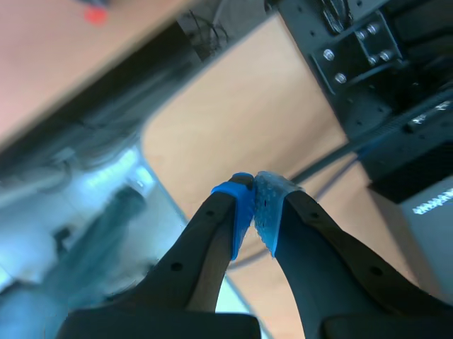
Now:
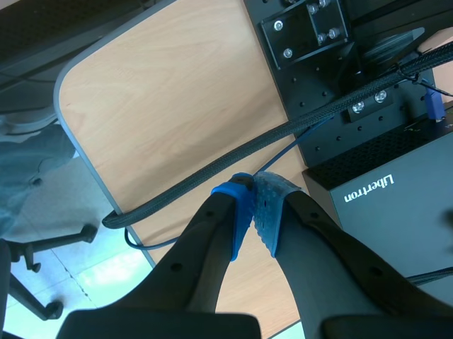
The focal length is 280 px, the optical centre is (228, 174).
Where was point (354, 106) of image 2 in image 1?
[415, 119]
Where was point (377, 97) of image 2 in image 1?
[439, 106]
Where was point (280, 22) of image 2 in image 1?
[331, 52]
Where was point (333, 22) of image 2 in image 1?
[384, 45]
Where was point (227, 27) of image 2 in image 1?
[280, 63]
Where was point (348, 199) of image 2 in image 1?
[418, 211]
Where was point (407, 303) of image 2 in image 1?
on the gripper
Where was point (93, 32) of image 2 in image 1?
[156, 79]
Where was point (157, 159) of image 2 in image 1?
hidden
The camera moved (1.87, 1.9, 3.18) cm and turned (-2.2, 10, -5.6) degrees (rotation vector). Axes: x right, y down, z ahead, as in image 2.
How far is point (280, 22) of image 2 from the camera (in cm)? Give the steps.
Match in image 1: (331, 52)
Lens distortion: small
With the camera's turn undone = (331, 52) rotated by (2.2, -10, 5.6) degrees = (291, 54)
Shift in y = 54 - 22 = 32 px
Pixels from centre = 54 - 174 = -120 px
Depth = (focal length * move down - pixels from centre * move ahead) / shift = (280 * 1.9 - (-120) * 3.18) / 32 = (532 - (-381.6)) / 32 = 913.6 / 32 = 28.6 cm
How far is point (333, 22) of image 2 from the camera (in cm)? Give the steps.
Match in image 1: (384, 45)
Lens distortion: small
With the camera's turn undone = (384, 45) rotated by (2.2, -10, 5.6) degrees = (338, 55)
Shift in y = 55 - 22 = 33 px
Pixels from centre = 55 - 174 = -119 px
Depth = (focal length * move down - pixels from centre * move ahead) / shift = (280 * 1.9 - (-119) * 3.18) / 33 = (532 - (-378.42)) / 33 = 910.42 / 33 = 27.6 cm
